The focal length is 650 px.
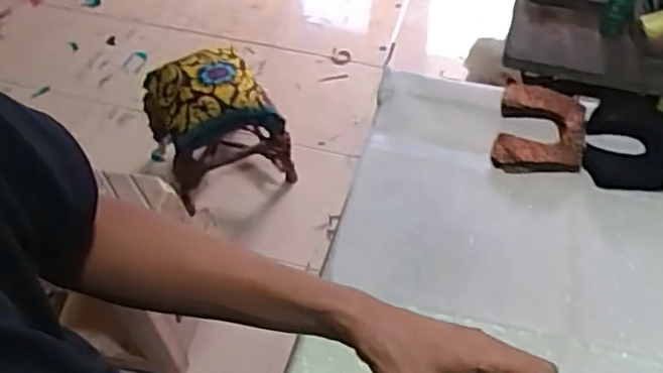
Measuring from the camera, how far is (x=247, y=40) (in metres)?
2.362

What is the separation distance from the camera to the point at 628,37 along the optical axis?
1.167 meters

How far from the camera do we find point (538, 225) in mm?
943

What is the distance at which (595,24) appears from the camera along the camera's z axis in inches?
46.67

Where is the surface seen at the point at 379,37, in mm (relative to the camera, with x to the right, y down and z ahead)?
(171, -530, 2337)

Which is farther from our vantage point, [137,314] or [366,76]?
[366,76]

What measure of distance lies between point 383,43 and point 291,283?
6.411 ft

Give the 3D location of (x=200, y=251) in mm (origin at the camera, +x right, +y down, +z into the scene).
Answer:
(-96, 47, 476)

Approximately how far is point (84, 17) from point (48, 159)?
6.794ft

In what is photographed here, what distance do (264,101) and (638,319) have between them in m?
1.064

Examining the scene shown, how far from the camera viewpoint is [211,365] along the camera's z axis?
154.5 centimetres

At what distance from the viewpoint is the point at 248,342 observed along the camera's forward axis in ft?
5.065

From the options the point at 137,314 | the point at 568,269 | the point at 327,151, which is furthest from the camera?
the point at 327,151

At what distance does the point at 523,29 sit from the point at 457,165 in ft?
1.298

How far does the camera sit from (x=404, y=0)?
2.445 m

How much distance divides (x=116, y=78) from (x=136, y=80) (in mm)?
64

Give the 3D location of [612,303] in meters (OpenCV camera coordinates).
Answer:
(0.370, 0.155, 0.864)

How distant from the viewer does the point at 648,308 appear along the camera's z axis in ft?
2.823

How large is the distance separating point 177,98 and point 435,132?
0.798 meters

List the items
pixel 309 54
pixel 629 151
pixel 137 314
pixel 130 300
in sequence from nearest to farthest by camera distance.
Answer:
pixel 130 300 < pixel 629 151 < pixel 137 314 < pixel 309 54

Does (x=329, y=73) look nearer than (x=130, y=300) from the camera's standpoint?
No

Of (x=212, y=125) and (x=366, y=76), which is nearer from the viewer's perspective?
(x=212, y=125)

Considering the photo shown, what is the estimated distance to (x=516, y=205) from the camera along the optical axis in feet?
3.176
